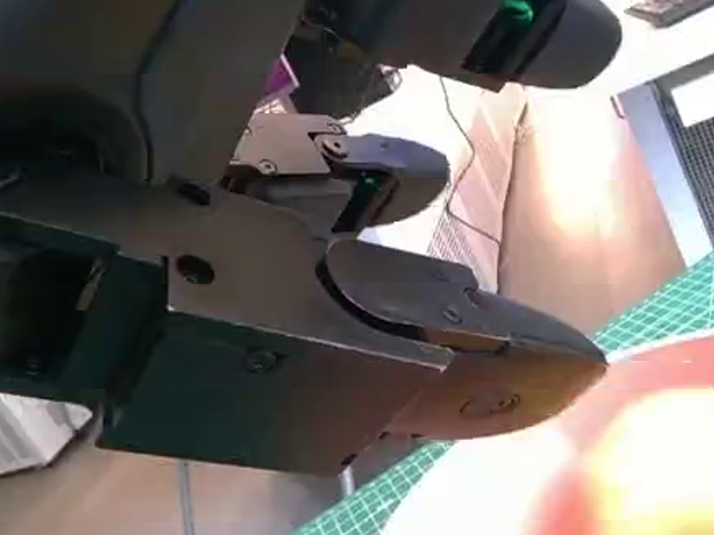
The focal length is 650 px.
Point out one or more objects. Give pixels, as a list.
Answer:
- bowl (463,525)
- blurred bun (709,512)

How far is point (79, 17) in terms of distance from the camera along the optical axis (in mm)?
54

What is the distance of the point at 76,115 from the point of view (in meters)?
0.061

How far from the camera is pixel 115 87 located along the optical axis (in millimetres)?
60

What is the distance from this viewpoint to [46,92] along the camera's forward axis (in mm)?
56

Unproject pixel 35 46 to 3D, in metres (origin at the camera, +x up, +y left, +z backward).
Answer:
(0.019, 0.028, -0.053)

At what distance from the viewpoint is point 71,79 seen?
2.24 inches

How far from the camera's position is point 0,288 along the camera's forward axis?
56 mm

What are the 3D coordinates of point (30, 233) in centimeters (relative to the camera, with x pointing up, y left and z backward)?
(0.3, 2.9, -5.6)

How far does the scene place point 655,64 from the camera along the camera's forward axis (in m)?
0.879

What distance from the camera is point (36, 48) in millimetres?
53
